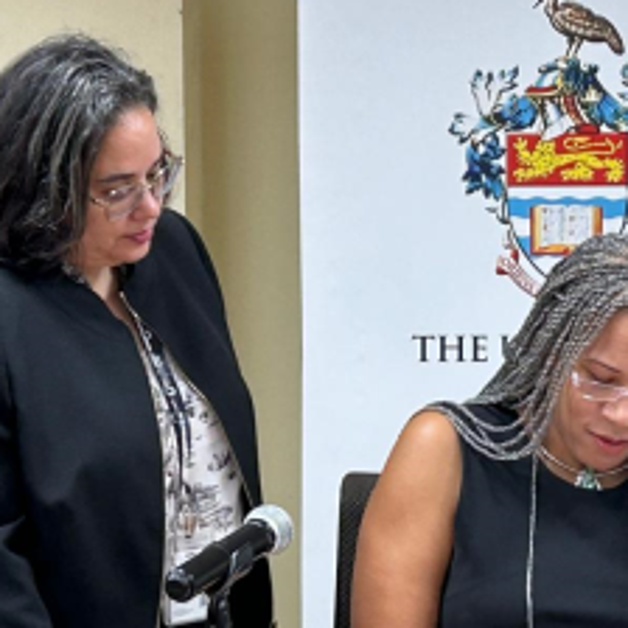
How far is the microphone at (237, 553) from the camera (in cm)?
149.1
